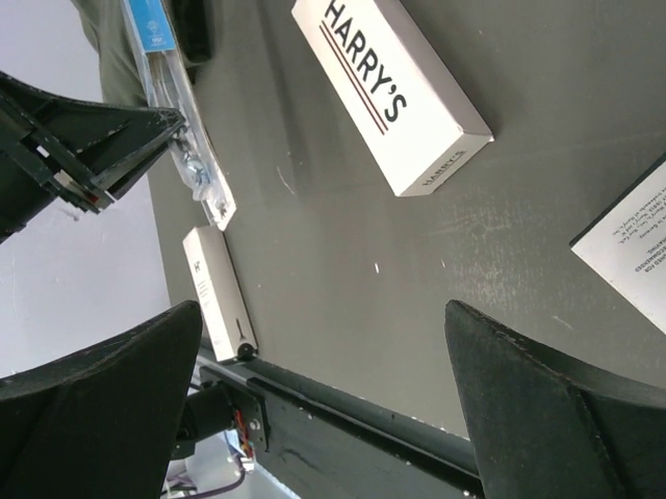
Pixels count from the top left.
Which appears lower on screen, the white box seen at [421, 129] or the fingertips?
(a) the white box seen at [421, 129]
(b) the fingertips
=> b
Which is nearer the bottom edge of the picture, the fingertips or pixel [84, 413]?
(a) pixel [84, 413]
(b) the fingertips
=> a
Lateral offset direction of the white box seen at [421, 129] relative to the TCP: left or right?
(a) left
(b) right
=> b
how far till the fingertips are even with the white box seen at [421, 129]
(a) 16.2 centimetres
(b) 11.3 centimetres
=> b
